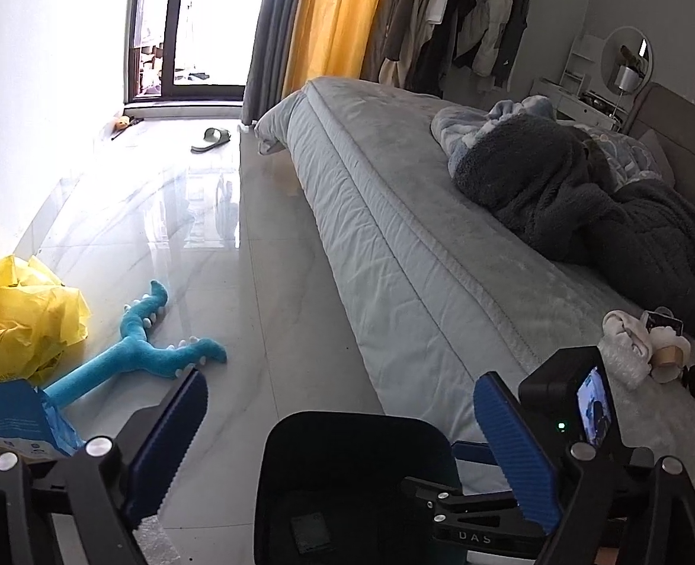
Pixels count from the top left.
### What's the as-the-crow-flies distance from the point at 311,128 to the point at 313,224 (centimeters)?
35.7 centimeters

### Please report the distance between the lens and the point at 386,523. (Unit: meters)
0.503 meters

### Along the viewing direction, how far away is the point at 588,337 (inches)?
13.2 inches

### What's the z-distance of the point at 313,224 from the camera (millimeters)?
1193 millimeters

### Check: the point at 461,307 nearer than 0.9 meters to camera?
yes

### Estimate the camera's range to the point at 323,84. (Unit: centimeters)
102.3 centimeters

